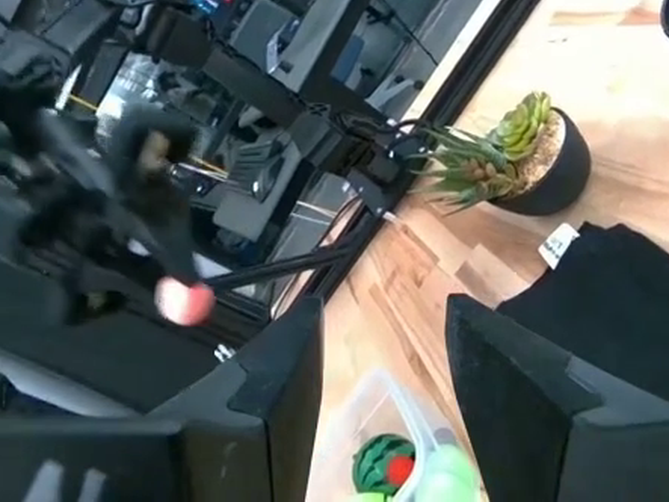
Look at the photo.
Q1. Please say distance from gripper finger tip until the succulent seen at (474, 174). Answer in a sentence.
A1. Distance from the claw tips to the succulent seen at (474, 174) is estimated at 34.4 centimeters.

